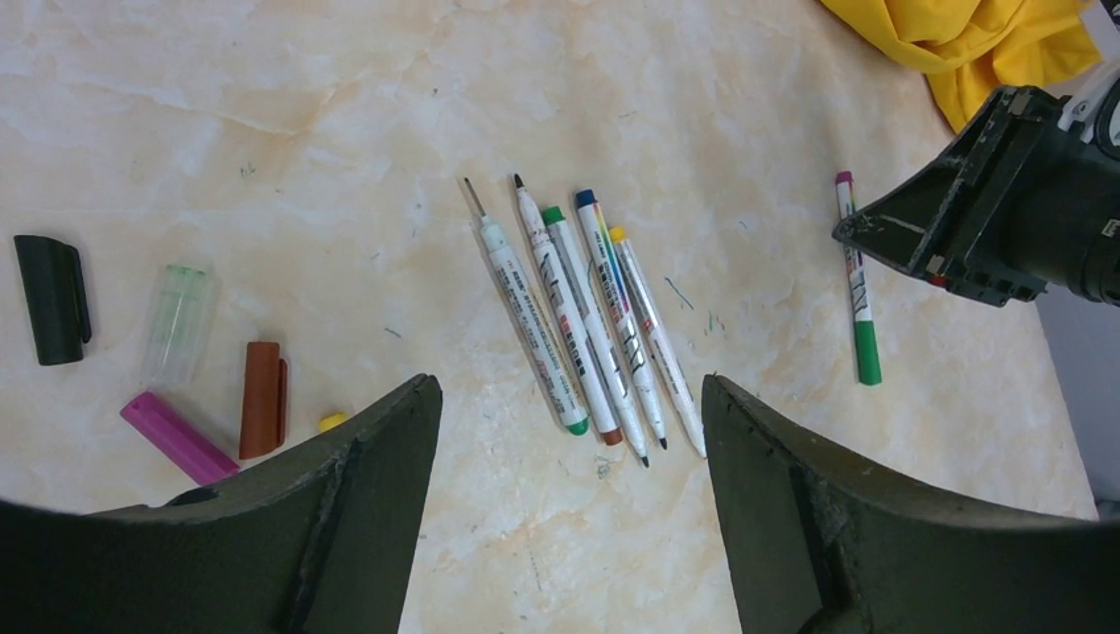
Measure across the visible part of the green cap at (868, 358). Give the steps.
Real size ≈ 4.1 cm
Opposite edges: (864, 322), (871, 385)
Apparent size = √((871 − 864)² + (385 − 322)²) = 63 px
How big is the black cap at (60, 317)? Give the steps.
Real size ≈ 4.1 cm
Opposite edges: (44, 237), (69, 362)
Apparent size = √((69 − 44)² + (362 − 237)²) = 127 px
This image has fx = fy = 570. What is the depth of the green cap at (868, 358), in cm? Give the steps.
Distance from the camera = focal length × real size ÷ apparent size = 570 × 4.1 ÷ 63 = 37.1 cm
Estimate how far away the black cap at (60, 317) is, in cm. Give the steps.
Distance from the camera = focal length × real size ÷ apparent size = 570 × 4.1 ÷ 127 = 18.4 cm
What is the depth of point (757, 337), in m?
0.33
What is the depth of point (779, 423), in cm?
10.7
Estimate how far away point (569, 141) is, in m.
0.29
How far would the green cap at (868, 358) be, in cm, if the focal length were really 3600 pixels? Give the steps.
Distance from the camera = focal length × real size ÷ apparent size = 3600 × 4.1 ÷ 63 = 234.3 cm
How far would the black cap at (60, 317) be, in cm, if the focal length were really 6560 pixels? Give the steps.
Distance from the camera = focal length × real size ÷ apparent size = 6560 × 4.1 ÷ 127 = 211.8 cm
